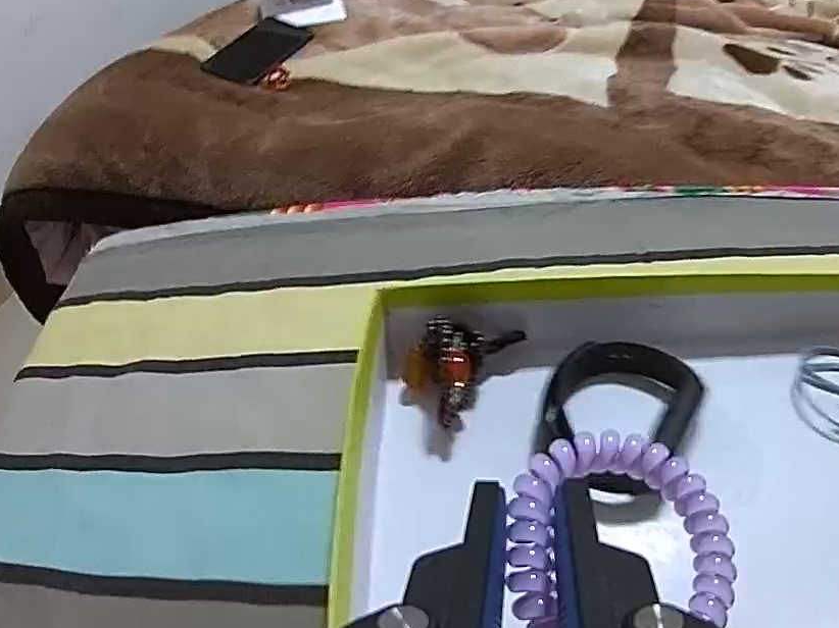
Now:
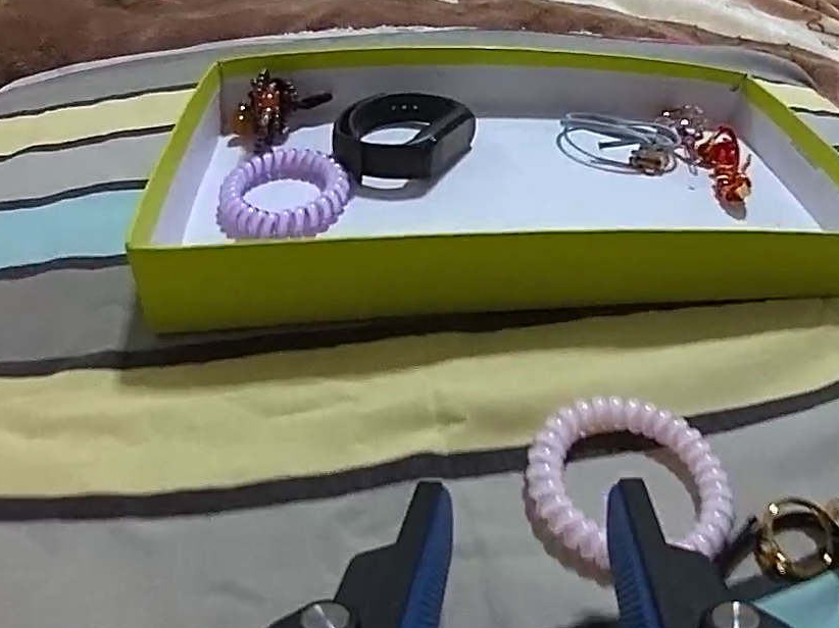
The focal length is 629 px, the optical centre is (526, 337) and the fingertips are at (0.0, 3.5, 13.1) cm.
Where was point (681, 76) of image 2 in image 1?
out of view
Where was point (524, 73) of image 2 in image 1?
[742, 302]
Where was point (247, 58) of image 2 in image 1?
[417, 281]
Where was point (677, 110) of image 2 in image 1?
out of view
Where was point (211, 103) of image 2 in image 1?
[378, 346]
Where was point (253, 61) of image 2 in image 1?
[425, 290]
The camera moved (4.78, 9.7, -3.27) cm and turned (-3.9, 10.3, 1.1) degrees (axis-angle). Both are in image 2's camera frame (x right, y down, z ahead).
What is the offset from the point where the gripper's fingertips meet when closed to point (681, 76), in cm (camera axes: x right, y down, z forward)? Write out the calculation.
Match in image 1: out of view, so can't triangulate
Estimated depth ~ 31.0 cm
Right of the camera ~ 8.3 cm
Down from the camera ~ -14.0 cm
Offset = (right, down, depth) - fingertips = (8.3, -14.0, 31.0) - (0.0, 3.5, 13.1) = (8.3, -17.5, 17.9) cm
Would the fingertips close on that exact spot? no
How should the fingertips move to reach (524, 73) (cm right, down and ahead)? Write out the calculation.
Match in image 1: (742, 302)
Lens distortion: too large to triangulate
Estimated depth ~ 29.2 cm
Right of the camera ~ -0.1 cm
Down from the camera ~ -13.1 cm
Offset = (right, down, depth) - fingertips = (-0.1, -13.1, 29.2) - (0.0, 3.5, 13.1) = (-0.1, -16.6, 16.1) cm
Would the fingertips close on that exact spot? no
